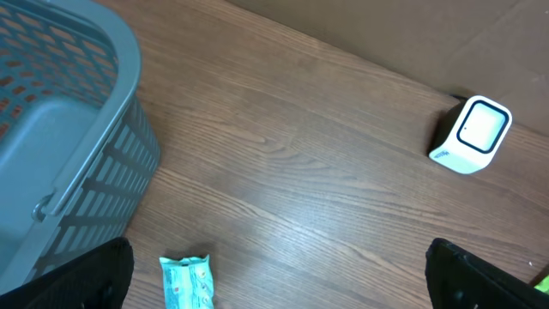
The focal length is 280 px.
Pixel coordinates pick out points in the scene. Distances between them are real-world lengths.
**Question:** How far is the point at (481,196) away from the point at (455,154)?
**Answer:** About 120 mm apart.

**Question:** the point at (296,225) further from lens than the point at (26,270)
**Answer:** Yes

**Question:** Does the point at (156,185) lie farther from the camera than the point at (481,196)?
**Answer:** No

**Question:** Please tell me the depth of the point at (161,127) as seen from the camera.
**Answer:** Depth: 501 mm.

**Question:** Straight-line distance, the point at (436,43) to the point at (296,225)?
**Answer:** I get 419 mm.

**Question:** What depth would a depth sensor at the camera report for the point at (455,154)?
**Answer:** Somewhere near 509 mm.

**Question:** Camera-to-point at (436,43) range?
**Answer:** Close to 509 mm.

